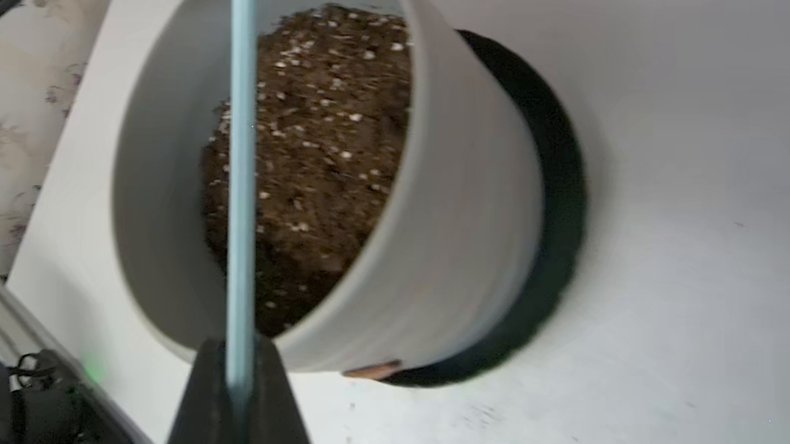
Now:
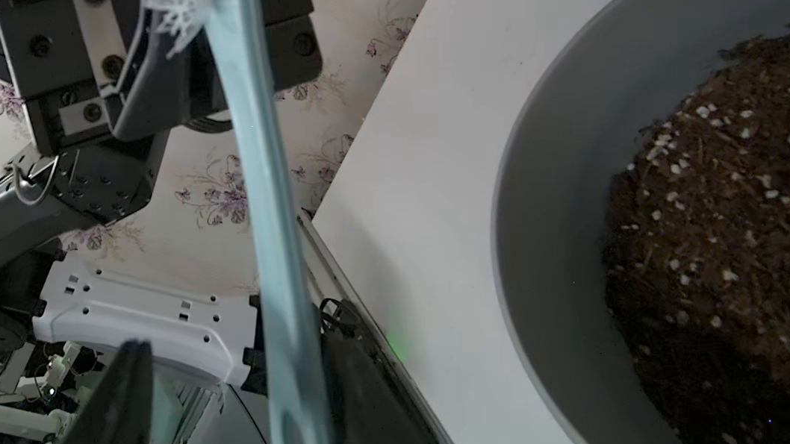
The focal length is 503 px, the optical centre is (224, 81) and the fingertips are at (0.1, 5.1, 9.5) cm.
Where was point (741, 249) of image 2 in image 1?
[267, 174]
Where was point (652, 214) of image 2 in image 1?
[224, 168]
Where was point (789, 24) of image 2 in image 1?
[273, 24]
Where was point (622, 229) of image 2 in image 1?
[210, 185]
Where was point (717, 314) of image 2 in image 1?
[260, 223]
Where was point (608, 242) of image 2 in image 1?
[203, 198]
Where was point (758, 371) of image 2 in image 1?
[280, 251]
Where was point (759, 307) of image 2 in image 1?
[277, 208]
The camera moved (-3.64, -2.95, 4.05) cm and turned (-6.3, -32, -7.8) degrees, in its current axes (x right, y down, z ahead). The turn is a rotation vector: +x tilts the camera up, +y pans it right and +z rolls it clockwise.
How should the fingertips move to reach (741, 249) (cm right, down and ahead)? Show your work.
Same point in image 1: (267, 174)
Lens distortion: small
With the camera's turn undone = (267, 174) rotated by (6.3, 32, 7.8) degrees = (583, 160)
Disparity in x = 583 - 741 = -158 px
Pixels from centre = 583 - 224 = 359 px
Depth = (focal length * move right - pixels from centre * move ahead) / disparity = (503 * (-3.64) - 359 * 4.05) / (-158) = (-1830.92 - 1453.95) / (-158) = -3284.87 / (-158) = 20.8 cm
Right of the camera: about 21.4 cm
Down from the camera: about 6.5 cm
From the fingertips = (right, down, depth) - fingertips = (21.4, 6.5, 20.8) - (0.1, 5.1, 9.5) = (21.3, 1.4, 11.3) cm
Between the fingers? no
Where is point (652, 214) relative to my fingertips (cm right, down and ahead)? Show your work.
Same point in image 1: (224, 168)
Lens distortion: small
With the camera's turn undone = (224, 168) rotated by (6.3, 32, 7.8) degrees = (524, 141)
Disparity in x = 524 - 652 = -128 px
Pixels from centre = 524 - 224 = 300 px
Depth = (focal length * move right - pixels from centre * move ahead) / disparity = (503 * (-3.64) - 300 * 4.05) / (-128) = (-1830.92 - 1215) / (-128) = -3045.92 / (-128) = 23.8 cm
Right of the camera: about 20.3 cm
Down from the camera: about 5.9 cm
From the fingertips = (right, down, depth) - fingertips = (20.3, 5.9, 23.8) - (0.1, 5.1, 9.5) = (20.2, 0.8, 14.3) cm
Between the fingers? no
